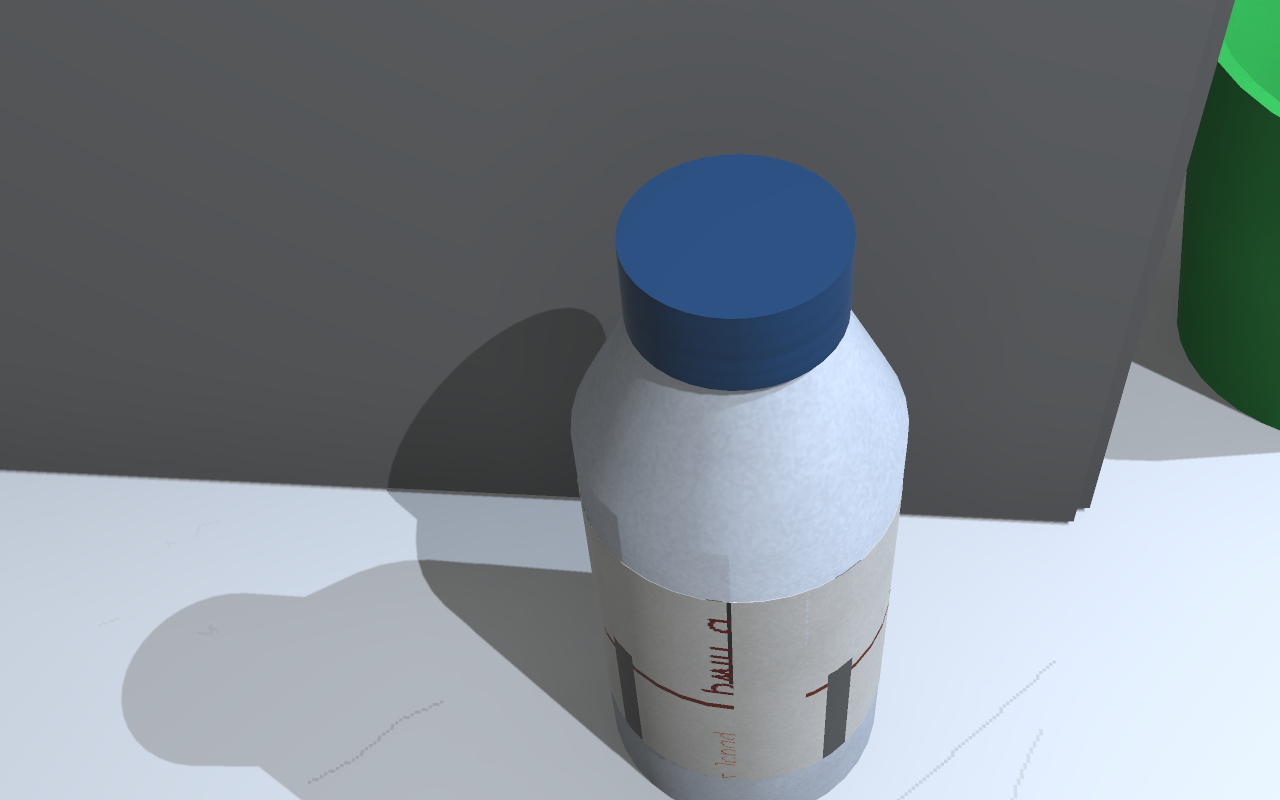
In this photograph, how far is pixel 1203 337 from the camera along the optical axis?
304mm

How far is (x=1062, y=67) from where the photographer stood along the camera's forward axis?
0.685ft

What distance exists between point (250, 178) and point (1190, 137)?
5.89 inches

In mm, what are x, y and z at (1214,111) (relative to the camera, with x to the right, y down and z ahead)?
(103, -52, 262)

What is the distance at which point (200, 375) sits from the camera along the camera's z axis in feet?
0.931

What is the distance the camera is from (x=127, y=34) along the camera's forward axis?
0.222m

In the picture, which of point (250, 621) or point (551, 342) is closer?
point (551, 342)

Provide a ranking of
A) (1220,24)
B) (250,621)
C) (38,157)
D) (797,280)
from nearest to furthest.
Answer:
(797,280), (1220,24), (38,157), (250,621)

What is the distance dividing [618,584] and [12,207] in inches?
5.06

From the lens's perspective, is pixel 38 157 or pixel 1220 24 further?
pixel 38 157

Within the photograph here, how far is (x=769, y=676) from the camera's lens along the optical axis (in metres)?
0.218

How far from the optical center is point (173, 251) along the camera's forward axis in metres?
0.258

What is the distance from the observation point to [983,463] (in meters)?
0.278

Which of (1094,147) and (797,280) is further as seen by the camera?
(1094,147)

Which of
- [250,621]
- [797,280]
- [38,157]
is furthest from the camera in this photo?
[250,621]

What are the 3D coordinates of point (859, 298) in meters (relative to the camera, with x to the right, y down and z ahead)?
(0.037, -0.017, 0.248)

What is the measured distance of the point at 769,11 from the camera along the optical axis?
20.7 centimetres

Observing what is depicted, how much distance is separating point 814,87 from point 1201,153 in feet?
0.327

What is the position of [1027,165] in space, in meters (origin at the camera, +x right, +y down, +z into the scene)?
(0.059, -0.036, 0.223)

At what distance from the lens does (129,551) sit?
0.301 m

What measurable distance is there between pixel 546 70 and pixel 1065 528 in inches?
5.62

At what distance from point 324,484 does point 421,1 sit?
12.6 cm

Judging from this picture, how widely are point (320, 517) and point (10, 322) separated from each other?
0.071 m
